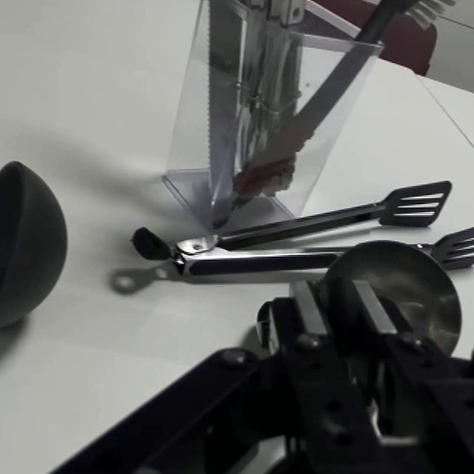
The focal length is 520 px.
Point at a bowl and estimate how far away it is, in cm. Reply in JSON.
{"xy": [424, 289], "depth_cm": 32.5}
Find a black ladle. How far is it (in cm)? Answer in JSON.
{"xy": [17, 244], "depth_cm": 23.1}
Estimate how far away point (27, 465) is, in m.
0.23
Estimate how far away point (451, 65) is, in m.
1.89
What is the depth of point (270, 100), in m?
0.37
